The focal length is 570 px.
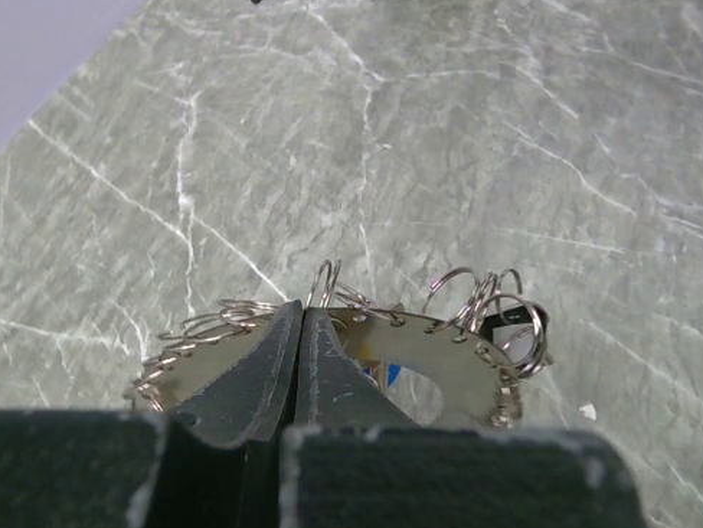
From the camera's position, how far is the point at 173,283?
0.452 metres

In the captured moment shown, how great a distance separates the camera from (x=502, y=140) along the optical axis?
463 mm

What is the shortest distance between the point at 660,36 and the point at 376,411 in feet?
1.749

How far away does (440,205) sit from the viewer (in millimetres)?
440

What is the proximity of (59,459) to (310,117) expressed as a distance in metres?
0.517

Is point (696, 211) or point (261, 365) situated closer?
point (261, 365)

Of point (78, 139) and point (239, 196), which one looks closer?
point (239, 196)

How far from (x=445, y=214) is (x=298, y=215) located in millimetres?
119

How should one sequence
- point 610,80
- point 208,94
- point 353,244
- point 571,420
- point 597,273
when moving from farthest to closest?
1. point 208,94
2. point 610,80
3. point 353,244
4. point 597,273
5. point 571,420

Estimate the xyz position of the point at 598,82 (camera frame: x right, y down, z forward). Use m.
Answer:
(0.207, -0.152, 0.476)

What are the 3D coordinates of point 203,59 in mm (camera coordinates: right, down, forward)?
(-164, -227, 615)

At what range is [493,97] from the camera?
0.492 m

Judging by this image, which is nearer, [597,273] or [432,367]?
[432,367]

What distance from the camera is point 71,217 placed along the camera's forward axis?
0.521 m

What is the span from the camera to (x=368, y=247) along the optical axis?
0.433 m

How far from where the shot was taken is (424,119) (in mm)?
495

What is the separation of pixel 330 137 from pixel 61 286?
0.269 meters

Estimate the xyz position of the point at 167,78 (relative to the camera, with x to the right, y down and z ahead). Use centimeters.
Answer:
(-20.3, -20.5, 61.0)

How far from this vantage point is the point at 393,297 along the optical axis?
40.5 centimetres

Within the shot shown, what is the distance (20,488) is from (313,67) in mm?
578

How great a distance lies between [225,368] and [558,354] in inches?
10.07

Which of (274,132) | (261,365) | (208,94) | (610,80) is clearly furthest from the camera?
(208,94)

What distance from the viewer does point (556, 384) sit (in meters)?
0.350
